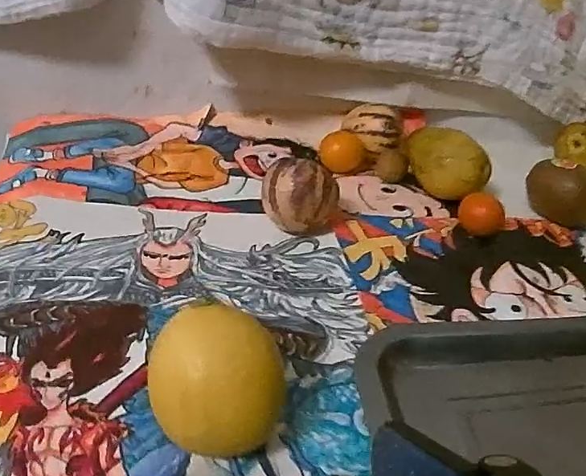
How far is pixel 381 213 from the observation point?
42.4cm

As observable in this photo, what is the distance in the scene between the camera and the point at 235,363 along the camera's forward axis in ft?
0.71

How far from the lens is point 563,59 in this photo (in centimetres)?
50.2

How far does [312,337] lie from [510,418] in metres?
0.11

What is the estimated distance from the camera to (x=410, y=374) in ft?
0.95

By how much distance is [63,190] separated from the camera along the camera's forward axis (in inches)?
15.27

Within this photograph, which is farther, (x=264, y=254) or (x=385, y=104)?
(x=385, y=104)

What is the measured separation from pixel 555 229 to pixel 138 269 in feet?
1.04

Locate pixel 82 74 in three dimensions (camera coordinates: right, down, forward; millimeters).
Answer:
(-176, -144, 476)

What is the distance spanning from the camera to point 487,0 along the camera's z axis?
1.563 feet

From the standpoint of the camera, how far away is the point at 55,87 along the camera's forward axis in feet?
1.56

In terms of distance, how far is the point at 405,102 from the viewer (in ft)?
1.73

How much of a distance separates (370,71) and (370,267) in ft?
0.70

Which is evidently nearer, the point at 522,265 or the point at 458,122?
the point at 522,265

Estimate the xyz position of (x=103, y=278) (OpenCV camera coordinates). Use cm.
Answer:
(-10.3, 2.2, 31.2)

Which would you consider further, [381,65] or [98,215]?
[381,65]

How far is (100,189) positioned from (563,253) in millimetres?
337

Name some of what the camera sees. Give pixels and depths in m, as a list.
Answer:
- yellow egg-shaped fruit (216, 379): 0.213 m
